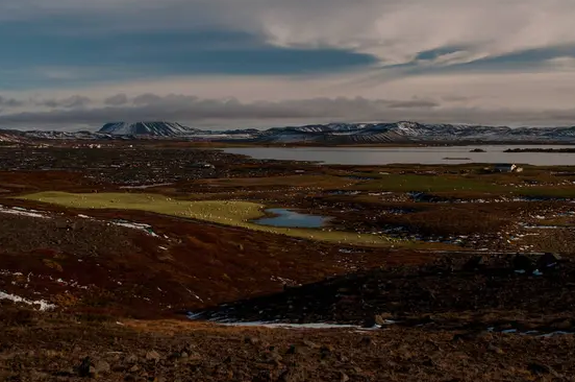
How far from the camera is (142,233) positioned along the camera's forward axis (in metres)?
47.3

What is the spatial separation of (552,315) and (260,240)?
38617 millimetres

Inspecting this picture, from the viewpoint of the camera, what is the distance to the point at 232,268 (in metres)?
45.4

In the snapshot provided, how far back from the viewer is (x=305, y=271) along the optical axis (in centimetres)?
4737

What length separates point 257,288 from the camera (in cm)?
4121

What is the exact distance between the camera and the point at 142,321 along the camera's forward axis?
26.0 meters

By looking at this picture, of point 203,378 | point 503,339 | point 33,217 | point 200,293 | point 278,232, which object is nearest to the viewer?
point 203,378

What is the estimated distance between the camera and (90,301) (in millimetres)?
30114

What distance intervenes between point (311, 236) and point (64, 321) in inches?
1842

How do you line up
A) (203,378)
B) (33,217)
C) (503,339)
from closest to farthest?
(203,378) → (503,339) → (33,217)

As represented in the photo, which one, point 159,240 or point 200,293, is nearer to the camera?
point 200,293

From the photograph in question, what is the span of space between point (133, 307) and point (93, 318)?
6.73 meters

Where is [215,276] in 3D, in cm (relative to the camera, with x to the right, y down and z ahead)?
(-576, 676, 4211)

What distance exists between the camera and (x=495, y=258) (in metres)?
38.0

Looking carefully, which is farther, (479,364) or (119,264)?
(119,264)

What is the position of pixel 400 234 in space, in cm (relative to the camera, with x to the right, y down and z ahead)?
(1497, 573, 7047)

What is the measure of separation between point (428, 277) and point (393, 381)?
19.5 m

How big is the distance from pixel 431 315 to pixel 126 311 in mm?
16455

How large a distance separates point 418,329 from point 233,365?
32.2 ft

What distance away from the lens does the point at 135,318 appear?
92.0ft

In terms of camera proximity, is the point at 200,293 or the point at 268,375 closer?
the point at 268,375

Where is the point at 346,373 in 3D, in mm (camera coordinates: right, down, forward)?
(1796, 5555, 16272)

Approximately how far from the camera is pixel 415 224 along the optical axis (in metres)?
74.5
